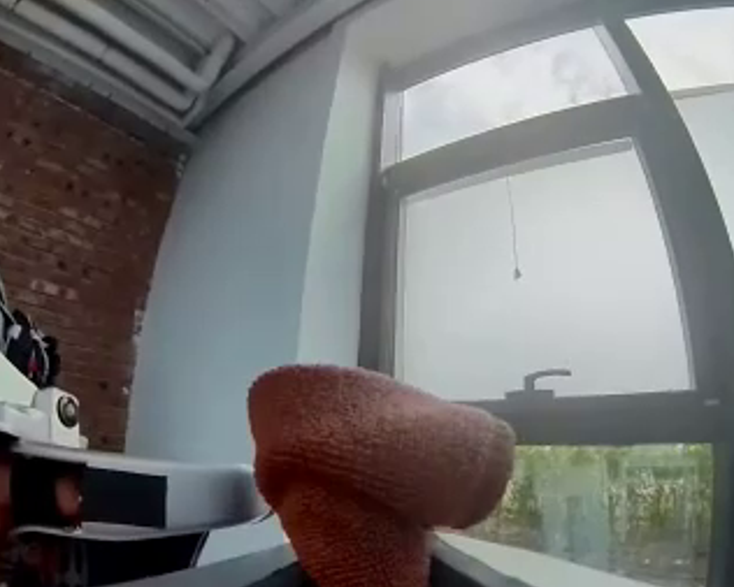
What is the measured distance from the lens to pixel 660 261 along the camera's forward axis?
0.76 metres

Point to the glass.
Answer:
[523, 293]

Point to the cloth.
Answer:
[363,469]

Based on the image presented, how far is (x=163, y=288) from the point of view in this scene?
59.71 inches

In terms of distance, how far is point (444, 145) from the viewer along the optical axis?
1208mm

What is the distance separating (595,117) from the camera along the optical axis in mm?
926

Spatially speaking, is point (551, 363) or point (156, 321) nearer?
point (551, 363)

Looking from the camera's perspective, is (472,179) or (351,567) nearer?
(351,567)

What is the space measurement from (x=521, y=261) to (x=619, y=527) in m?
0.78

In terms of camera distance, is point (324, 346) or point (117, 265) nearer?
point (324, 346)

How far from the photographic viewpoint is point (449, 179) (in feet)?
3.91

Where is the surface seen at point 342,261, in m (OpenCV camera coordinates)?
(-0.074, -0.099, 1.075)

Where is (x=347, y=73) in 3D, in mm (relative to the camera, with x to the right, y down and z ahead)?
(-82, -850, 1289)

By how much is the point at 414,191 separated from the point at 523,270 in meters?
0.49

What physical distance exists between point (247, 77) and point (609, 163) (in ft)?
5.63

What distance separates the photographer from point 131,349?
59.21 inches

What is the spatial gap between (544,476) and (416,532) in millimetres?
927

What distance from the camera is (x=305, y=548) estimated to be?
7.0 cm

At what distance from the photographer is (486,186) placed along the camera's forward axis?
3.800ft
